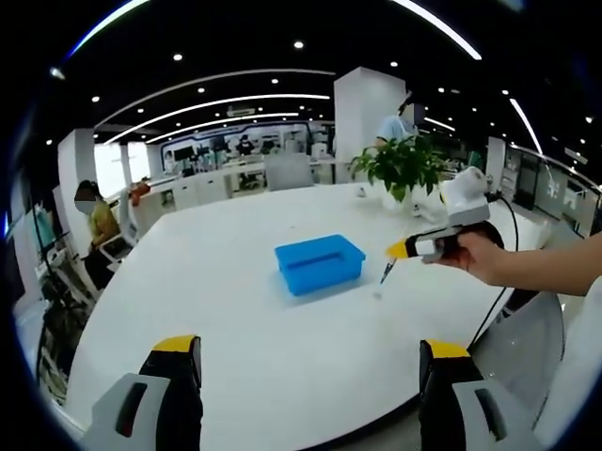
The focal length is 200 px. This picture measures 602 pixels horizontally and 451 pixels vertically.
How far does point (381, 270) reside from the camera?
43.9cm

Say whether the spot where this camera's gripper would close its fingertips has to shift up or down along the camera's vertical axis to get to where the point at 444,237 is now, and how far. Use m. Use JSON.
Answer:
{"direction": "up", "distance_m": 0.068}

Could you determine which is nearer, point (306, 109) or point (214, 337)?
point (214, 337)

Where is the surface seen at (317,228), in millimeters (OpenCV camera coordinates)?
(17, -49, 647)

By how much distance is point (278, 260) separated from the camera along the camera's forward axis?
0.40 metres

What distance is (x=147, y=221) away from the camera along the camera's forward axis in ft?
7.42

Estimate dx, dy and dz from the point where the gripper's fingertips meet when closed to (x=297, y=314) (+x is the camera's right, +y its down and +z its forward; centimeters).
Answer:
(-2.9, 6.6, 22.0)

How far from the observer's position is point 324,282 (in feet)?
1.27

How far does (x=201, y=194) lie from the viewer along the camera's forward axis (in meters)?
2.33

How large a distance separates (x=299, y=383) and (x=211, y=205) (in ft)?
3.40

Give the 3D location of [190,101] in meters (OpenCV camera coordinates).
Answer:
(-2.815, -3.286, 3.041)

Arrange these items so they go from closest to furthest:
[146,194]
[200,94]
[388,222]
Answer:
[388,222], [146,194], [200,94]

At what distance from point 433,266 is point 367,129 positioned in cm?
296.8

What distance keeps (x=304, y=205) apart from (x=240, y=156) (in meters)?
4.78

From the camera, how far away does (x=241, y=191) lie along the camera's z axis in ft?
14.23

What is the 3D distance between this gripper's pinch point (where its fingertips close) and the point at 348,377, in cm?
17.1

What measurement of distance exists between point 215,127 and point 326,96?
3.15 metres

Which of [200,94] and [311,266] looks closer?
[311,266]

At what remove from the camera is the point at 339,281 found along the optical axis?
1.321 ft

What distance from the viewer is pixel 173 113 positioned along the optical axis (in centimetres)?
312.9

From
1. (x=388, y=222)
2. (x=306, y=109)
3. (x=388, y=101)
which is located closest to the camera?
(x=388, y=222)

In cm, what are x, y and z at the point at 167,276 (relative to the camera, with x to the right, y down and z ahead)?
(-39.0, 8.8, 42.8)

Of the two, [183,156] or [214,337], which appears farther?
[183,156]

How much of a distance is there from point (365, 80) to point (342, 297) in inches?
132.92

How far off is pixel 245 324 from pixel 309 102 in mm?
5789

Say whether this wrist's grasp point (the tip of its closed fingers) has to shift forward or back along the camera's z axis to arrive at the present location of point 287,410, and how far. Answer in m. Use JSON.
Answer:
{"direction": "forward", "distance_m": 0.068}

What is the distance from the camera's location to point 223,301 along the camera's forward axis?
0.36m
